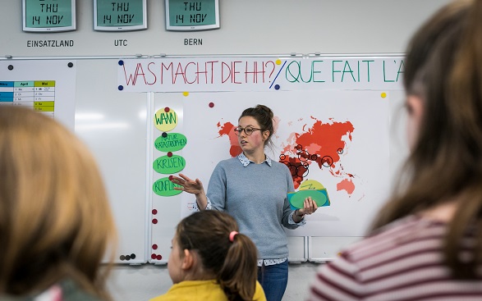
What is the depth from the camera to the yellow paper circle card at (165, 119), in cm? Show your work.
Edges: (165, 107), (165, 132)
Actual size parallel to the image plane: about 15.5 cm
Size in the image = 132 - 107 = 25 px
Focal length: about 520 px
Distance = focal length * actual size / size in the image = 520 * 15.5 / 25 = 322.4 cm
